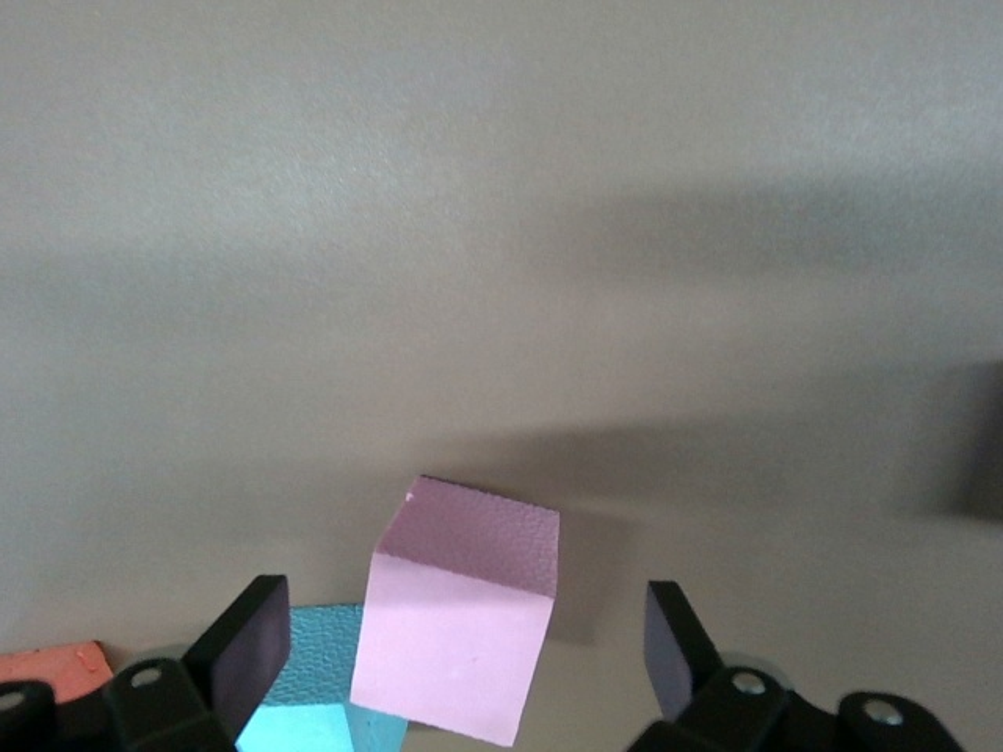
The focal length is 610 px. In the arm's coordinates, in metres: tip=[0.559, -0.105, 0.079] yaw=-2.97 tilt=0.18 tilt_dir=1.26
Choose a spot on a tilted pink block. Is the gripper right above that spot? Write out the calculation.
Tilted pink block: pixel (463, 627)
Spot straight below the gripper: (497, 486)
Gap right in the picture ≈ -0.006 m
Gap up in the picture ≈ -0.024 m
Picture right, in the arm's axes = (cos(yaw), sin(yaw)) = (cos(-2.97), sin(-2.97)) = (-0.985, -0.171)
Picture up, in the arm's axes = (-sin(yaw), cos(yaw)) = (0.171, -0.985)
Move = gap right × picture right + gap up × picture up = -0.006 × (-0.985, -0.171) + (-0.024) × (0.171, -0.985) = (0.002, 0.025) m
New position = tip + move = (0.559, -0.105) + (0.002, 0.025) = (0.561, -0.080) m
Length of the move = √(0.002² + 0.025²) = 0.025 m
Lined up (within 0.02 m)? 0.025 ≥ 0.02, so no
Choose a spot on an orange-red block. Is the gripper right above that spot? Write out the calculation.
Orange-red block: pixel (55, 666)
Spot straight below the gripper: (497, 486)
Gap right in the picture ≈ -0.201 m
Gap up in the picture ≈ -0.087 m
Picture right, in the arm's axes = (cos(yaw), sin(yaw)) = (cos(-2.97), sin(-2.97)) = (-0.985, -0.171)
Picture up, in the arm's axes = (-sin(yaw), cos(yaw)) = (0.171, -0.985)
Move = gap right × picture right + gap up × picture up = -0.201 × (-0.985, -0.171) + (-0.087) × (0.171, -0.985) = (0.183, 0.120) m
New position = tip + move = (0.559, -0.105) + (0.183, 0.120) = (0.742, 0.015) m
Length of the move = √(0.183² + 0.120²) = 0.219 m
Lined up (within 0.02 m)? 0.219 ≥ 0.02, so no
